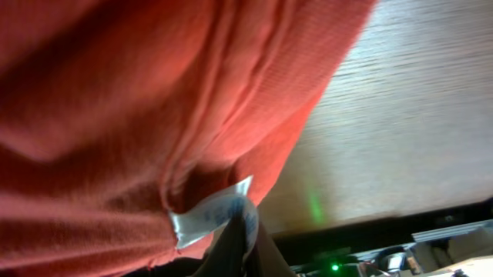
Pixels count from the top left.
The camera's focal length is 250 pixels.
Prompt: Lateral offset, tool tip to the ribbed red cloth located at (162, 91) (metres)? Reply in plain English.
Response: 0.028 m left to line up with the ribbed red cloth.

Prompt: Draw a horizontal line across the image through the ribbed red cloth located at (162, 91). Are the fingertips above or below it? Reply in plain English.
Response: In the image, the fingertips are below the ribbed red cloth located at (162, 91).

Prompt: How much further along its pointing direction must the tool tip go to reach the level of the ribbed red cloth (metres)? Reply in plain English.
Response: Roughly 0.012 m.

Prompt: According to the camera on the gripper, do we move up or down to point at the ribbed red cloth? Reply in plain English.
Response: It's up.

